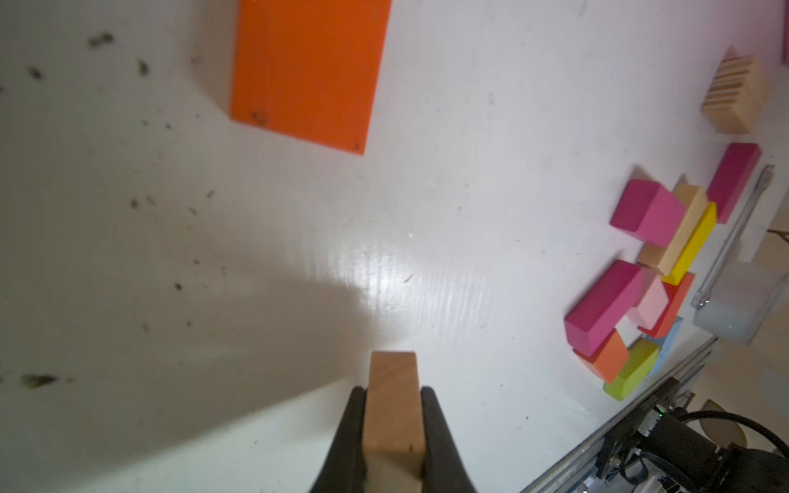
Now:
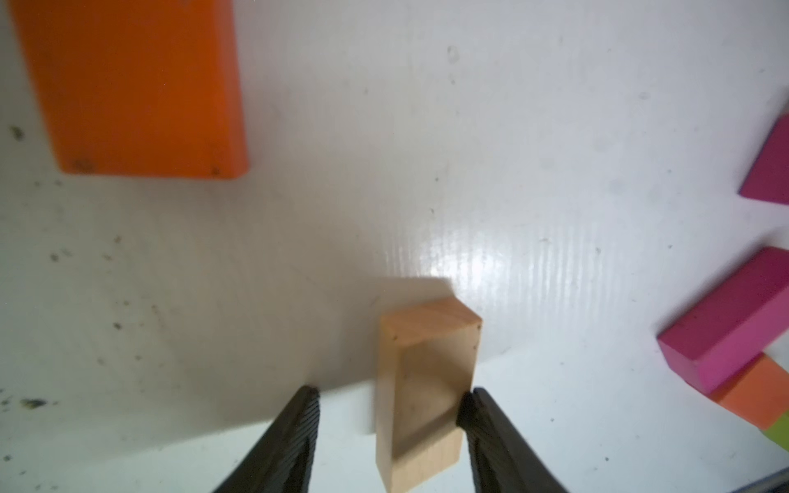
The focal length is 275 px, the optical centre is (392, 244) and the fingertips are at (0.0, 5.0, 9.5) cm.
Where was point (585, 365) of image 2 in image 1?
[525, 339]
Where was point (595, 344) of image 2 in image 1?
[532, 323]
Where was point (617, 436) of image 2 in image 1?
[534, 399]
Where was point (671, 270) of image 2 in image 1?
[576, 270]
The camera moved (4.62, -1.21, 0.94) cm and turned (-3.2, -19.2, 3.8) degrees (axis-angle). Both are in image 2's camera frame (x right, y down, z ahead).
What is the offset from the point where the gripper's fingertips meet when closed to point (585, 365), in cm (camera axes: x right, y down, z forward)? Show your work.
Same point in image 1: (525, 339)
Lens distortion: small
With the camera's turn undone = (525, 339) rotated by (3.2, 19.2, -3.8) degrees = (670, 331)
Shift in x = 670 - 585 = 85 px
Pixels from centre = 670 - 392 = 278 px
Depth = (focal length × move right - pixels from centre × move ahead) / shift = (275 × 4.62 - 278 × 0.94) / 85 = (1270.5 - 261.32) / 85 = 1009.18 / 85 = 11.9 cm
Right of the camera ≈ 8.4 cm
Down from the camera ≈ 4.9 cm
Offset = (right, down, depth) - fingertips = (8.4, 4.9, 11.9) - (0.0, 5.0, 9.5) = (8.4, -0.1, 2.4) cm
Would closing now pinch that exact spot? no
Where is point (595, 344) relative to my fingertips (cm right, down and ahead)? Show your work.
Same point in image 1: (532, 323)
Lens distortion: small
With the camera's turn undone = (532, 323) rotated by (3.2, 19.2, -3.8) degrees = (681, 311)
Shift in x = 681 - 595 = 86 px
Pixels from centre = 681 - 392 = 289 px
Depth = (focal length × move right - pixels from centre × move ahead) / shift = (275 × 4.62 - 289 × 0.94) / 86 = (1270.5 - 271.66) / 86 = 998.84 / 86 = 11.6 cm
Right of the camera ≈ 8.6 cm
Down from the camera ≈ 3.9 cm
Offset = (right, down, depth) - fingertips = (8.6, 3.9, 11.6) - (0.0, 5.0, 9.5) = (8.6, -1.1, 2.1) cm
Would closing now pinch that exact spot? no
